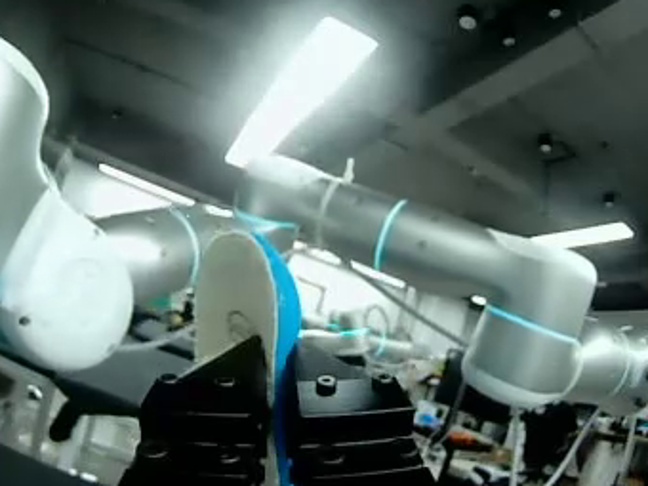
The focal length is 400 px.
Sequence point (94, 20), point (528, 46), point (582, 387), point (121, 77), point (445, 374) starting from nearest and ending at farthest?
point (582, 387), point (528, 46), point (445, 374), point (94, 20), point (121, 77)

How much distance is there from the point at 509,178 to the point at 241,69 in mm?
2441

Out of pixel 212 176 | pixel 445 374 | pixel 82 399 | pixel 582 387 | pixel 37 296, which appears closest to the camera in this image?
pixel 37 296

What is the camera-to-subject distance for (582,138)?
8.333ft

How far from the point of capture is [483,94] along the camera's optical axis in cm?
216.9

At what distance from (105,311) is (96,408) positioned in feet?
3.801

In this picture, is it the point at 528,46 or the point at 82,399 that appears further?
the point at 528,46

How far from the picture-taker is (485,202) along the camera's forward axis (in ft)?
12.776

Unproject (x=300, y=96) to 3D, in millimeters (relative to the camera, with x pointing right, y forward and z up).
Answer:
(-118, 2068, 787)

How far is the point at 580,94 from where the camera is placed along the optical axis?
2.134 meters

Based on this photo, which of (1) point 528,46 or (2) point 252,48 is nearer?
(1) point 528,46

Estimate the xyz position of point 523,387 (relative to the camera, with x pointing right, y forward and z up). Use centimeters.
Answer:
(21.7, 37.9, -16.0)

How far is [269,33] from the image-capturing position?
241.1 centimetres

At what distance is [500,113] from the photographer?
8.550 feet

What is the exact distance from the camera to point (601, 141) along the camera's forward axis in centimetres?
249.2

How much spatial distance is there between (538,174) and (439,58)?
5.148ft

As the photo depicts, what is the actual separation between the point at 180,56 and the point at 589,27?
112.78 inches

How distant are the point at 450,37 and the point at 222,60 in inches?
66.81

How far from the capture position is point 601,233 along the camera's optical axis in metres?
3.229

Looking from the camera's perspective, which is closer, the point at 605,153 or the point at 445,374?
the point at 445,374

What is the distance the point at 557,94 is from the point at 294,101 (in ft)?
5.746

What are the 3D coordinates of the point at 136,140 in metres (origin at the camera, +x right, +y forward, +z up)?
(-2.243, 4.351, 1.212)

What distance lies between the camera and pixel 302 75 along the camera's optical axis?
6.236 feet
